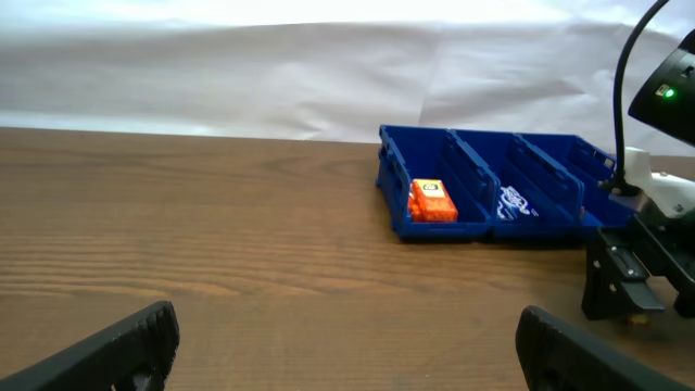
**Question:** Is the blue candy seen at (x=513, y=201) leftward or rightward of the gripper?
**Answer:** Right, judging by the image.

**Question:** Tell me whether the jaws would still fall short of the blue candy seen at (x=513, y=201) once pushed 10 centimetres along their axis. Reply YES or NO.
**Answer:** YES

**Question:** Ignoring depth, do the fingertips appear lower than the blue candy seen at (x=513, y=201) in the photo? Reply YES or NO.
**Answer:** YES.

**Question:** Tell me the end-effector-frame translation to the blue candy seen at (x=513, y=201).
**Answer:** The gripper should go 19.3 centimetres right, 12.5 centimetres down and 32.7 centimetres forward.

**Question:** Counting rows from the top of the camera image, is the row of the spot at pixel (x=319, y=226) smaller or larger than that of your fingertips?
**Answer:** The row number is smaller for the spot at pixel (x=319, y=226).

